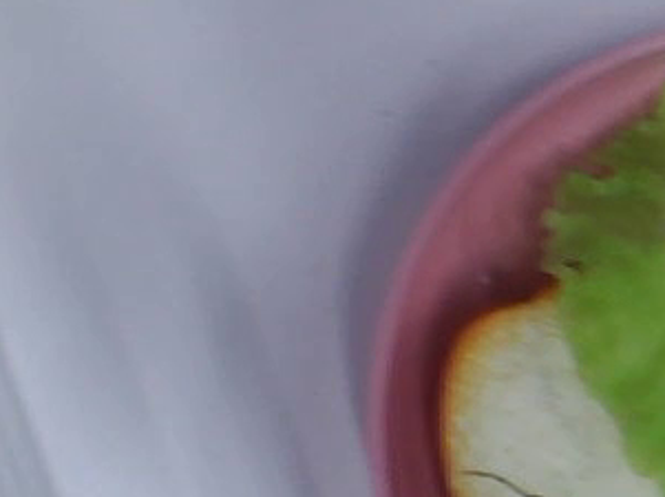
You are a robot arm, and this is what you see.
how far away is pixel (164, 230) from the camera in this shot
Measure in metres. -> 0.293
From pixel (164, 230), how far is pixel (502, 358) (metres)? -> 0.095
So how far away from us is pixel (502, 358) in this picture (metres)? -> 0.275
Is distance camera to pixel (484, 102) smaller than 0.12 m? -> No.
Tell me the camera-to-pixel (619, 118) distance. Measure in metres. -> 0.285
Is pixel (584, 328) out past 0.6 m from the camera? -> No.
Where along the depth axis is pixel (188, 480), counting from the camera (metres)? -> 0.290
